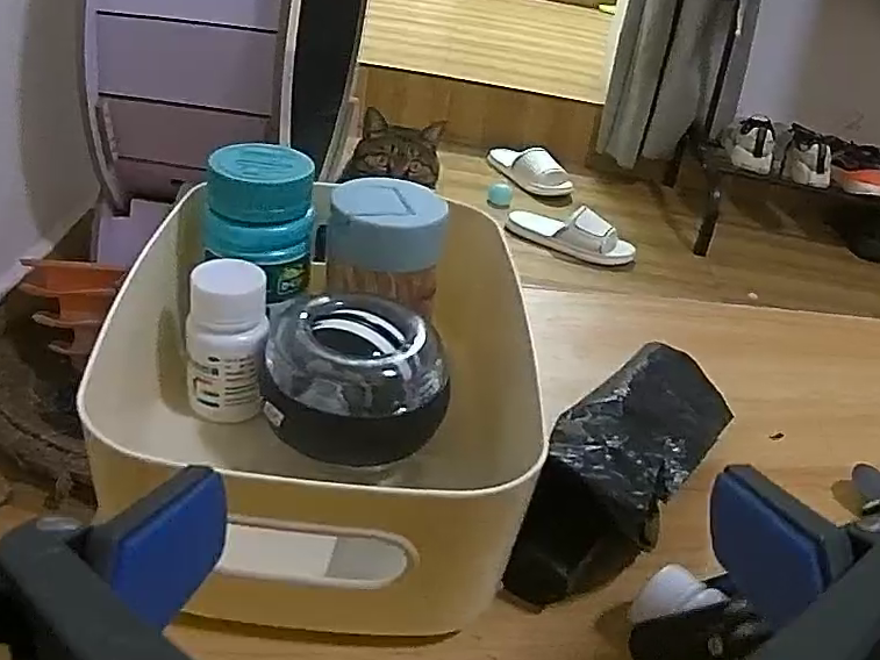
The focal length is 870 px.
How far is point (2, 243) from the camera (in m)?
1.109
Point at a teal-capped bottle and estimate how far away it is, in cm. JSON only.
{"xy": [257, 214], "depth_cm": 33.2}
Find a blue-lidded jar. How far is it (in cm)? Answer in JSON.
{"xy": [386, 236], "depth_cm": 33.7}
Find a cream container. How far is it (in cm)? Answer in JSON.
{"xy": [297, 539], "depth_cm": 23.8}
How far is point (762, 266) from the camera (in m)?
1.867
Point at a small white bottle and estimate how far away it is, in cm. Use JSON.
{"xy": [229, 337], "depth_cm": 31.5}
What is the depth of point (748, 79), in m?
2.064
